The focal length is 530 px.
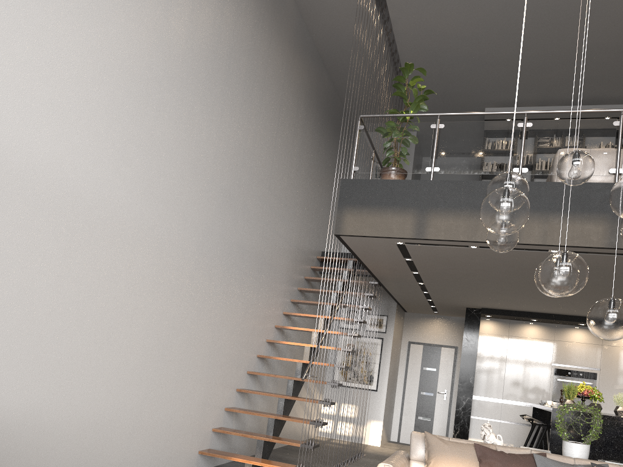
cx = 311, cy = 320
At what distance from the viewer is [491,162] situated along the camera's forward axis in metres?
5.22

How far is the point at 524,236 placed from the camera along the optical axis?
4.96 m

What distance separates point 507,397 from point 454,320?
206cm

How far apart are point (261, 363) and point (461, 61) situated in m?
5.24

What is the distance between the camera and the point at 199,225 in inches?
206

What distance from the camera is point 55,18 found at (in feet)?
11.0

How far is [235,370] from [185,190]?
7.51 feet

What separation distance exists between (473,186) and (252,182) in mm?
2547

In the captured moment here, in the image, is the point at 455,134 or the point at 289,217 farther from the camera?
the point at 289,217

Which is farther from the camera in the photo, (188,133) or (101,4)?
(188,133)

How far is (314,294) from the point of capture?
8942 mm

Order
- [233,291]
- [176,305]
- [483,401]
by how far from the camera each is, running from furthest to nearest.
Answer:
[483,401]
[233,291]
[176,305]

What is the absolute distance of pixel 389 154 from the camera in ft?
18.2

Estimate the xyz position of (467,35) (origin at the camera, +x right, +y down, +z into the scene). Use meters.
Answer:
(2.11, -3.84, 7.18)

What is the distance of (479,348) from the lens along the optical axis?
9478mm

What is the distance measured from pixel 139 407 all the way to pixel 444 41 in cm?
633

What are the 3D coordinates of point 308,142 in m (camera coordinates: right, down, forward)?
(-0.04, -2.66, 7.97)

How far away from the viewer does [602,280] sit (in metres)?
5.98

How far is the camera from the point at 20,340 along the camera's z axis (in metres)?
3.34

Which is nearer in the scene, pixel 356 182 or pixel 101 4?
pixel 101 4

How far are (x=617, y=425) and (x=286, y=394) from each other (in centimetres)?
376

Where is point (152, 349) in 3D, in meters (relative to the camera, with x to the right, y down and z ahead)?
(-1.40, 0.26, 4.69)

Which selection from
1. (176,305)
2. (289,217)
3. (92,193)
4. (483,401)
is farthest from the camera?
(483,401)
